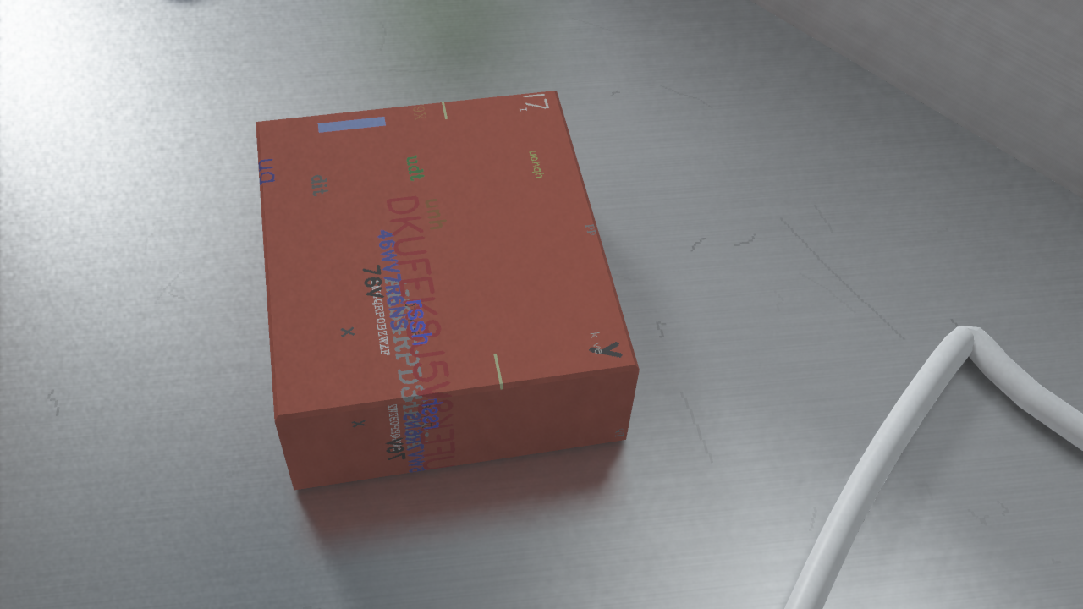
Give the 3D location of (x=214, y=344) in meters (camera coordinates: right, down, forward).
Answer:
(-0.074, 0.009, 0.259)

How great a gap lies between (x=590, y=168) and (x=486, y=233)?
62 mm

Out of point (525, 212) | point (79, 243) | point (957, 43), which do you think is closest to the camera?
point (525, 212)

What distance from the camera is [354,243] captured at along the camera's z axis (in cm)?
24.1

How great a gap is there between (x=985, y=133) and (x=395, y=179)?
16.3 centimetres

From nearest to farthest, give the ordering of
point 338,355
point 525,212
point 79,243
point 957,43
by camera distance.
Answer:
1. point 338,355
2. point 525,212
3. point 79,243
4. point 957,43

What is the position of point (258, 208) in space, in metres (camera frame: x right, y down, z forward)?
(-0.071, -0.024, 0.284)

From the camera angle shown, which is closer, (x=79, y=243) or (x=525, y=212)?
(x=525, y=212)

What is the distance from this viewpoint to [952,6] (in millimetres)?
293

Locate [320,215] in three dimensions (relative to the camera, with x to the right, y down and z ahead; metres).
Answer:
(-0.048, -0.019, 0.245)

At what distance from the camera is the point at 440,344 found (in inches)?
8.89

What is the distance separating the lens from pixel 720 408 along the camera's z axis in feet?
0.83

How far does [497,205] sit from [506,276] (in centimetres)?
2.0

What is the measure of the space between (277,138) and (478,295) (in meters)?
0.06

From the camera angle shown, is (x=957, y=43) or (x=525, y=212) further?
(x=957, y=43)

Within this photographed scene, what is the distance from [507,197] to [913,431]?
102 mm

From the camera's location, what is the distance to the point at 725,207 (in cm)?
29.0

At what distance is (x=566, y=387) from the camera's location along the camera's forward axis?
22.5 cm

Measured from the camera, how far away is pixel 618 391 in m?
0.23

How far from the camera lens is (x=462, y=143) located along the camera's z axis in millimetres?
260

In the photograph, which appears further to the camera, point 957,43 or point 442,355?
point 957,43

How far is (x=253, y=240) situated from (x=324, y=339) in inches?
2.48

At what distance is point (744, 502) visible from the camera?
9.42 inches
